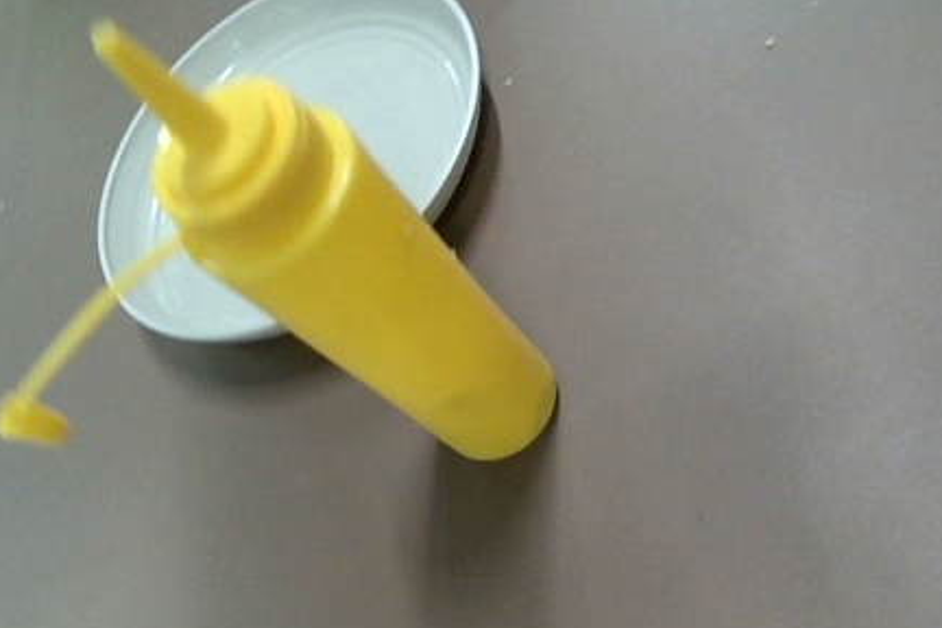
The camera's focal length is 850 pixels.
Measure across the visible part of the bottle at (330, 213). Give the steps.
True span ≈ 4.3 cm
Edge pixels: (262, 306), (371, 158)
Span in the image = sqrt((371 - 262)^2 + (306 - 158)^2) = 184 px
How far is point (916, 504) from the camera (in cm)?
24.6
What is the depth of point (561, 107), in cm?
35.3
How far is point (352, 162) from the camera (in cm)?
18.6
